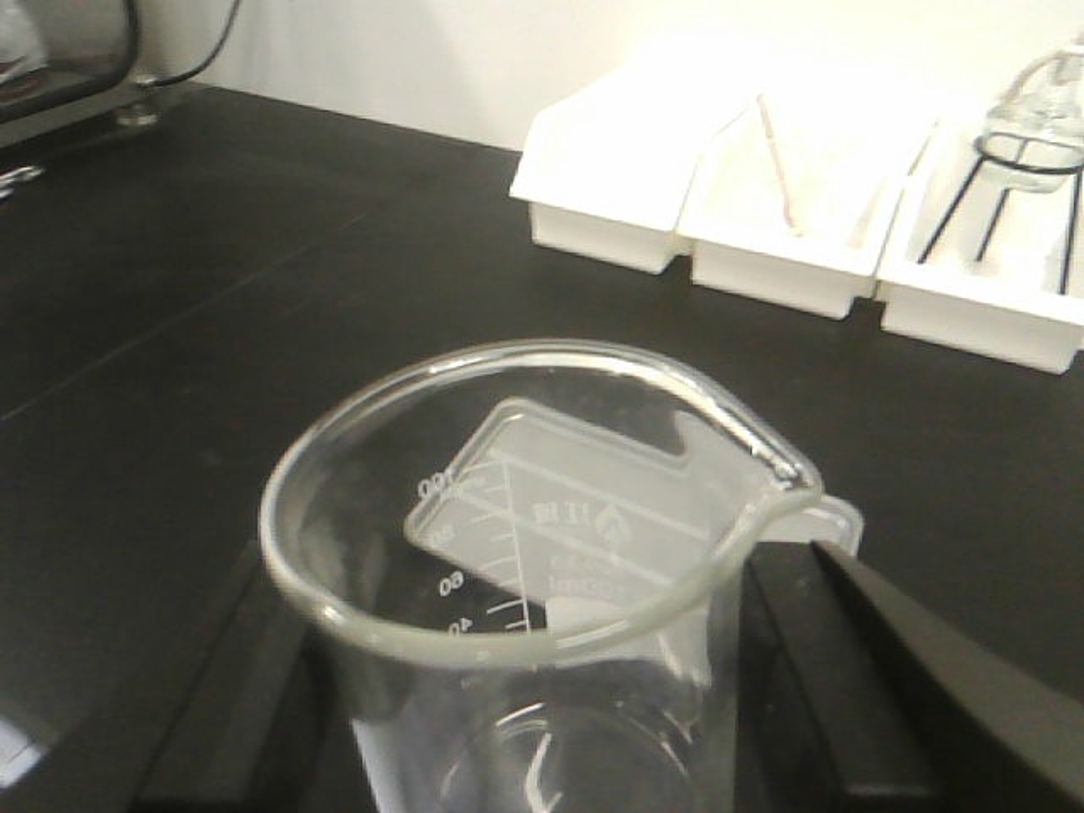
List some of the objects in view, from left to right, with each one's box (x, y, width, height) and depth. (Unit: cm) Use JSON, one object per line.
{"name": "white plastic tray", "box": [510, 54, 240, 219], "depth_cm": 85.6}
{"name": "white plastic tray", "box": [679, 80, 254, 238], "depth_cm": 77.5}
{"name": "white plastic tray", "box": [877, 120, 207, 253], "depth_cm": 59.4}
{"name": "glass flask", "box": [977, 32, 107, 161], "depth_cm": 62.2}

